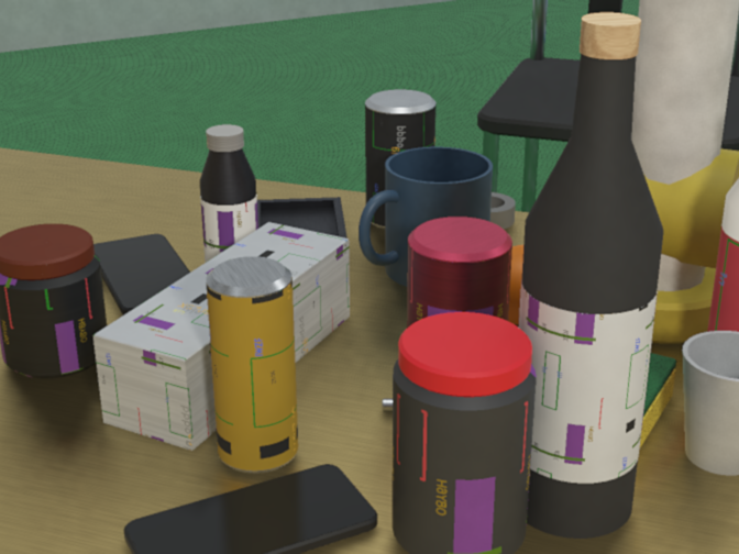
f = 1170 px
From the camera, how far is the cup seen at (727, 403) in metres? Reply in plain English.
I'd say 0.723 m.
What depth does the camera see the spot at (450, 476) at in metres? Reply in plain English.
Depth: 0.636 m.
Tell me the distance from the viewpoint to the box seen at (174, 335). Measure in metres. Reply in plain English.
About 0.779 m from the camera.
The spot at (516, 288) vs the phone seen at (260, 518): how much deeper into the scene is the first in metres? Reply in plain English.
Roughly 0.204 m farther from the camera.
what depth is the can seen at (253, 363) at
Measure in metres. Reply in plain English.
I'd estimate 0.717 m.
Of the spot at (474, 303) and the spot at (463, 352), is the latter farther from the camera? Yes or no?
No
